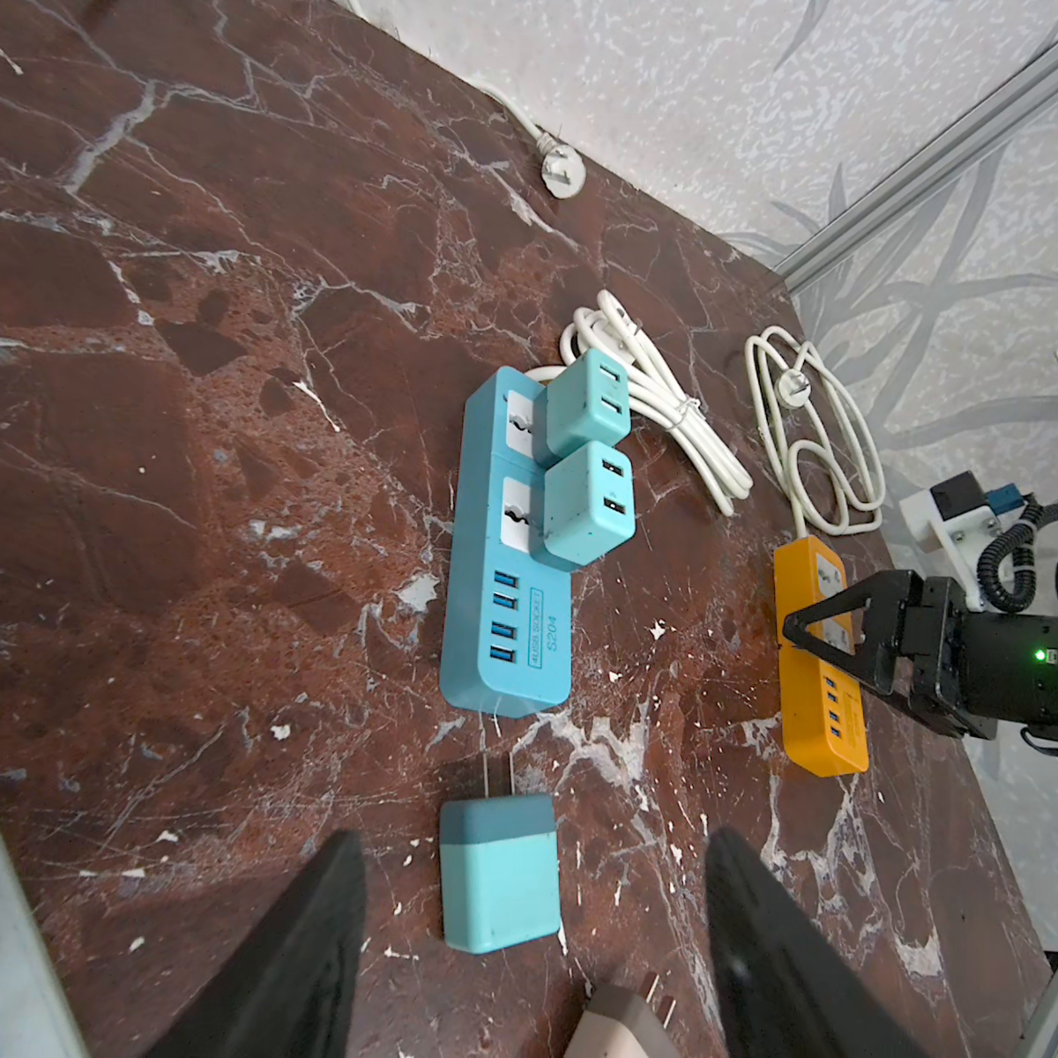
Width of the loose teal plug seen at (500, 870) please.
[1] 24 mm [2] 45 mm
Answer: 2
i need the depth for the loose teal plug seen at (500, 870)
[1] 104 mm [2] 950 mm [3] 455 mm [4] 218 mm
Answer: 4
